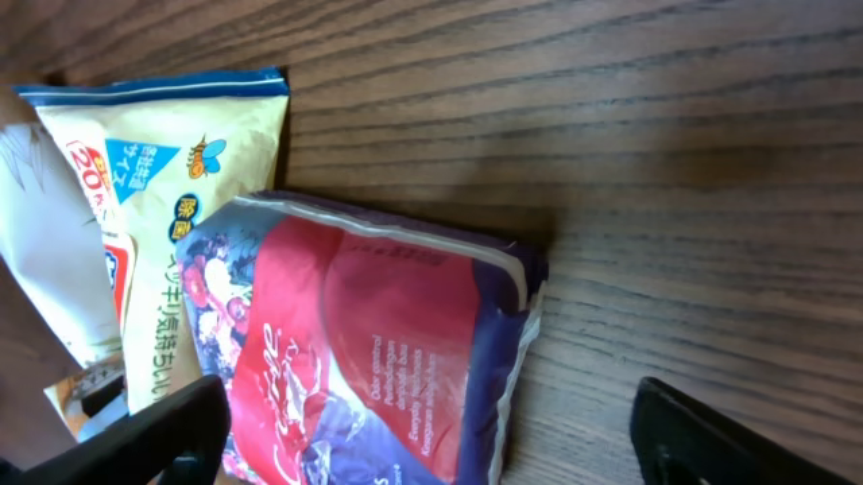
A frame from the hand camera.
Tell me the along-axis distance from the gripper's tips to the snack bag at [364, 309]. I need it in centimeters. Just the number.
3.1

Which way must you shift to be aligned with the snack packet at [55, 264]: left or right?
left

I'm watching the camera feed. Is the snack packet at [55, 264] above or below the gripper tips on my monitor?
above

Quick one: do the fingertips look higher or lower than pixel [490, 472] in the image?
higher

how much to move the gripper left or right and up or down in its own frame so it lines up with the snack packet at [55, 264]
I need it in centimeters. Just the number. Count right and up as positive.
(-20.2, -3.8)

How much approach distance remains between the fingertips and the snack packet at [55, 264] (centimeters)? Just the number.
13.4

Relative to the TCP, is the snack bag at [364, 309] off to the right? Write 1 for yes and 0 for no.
0

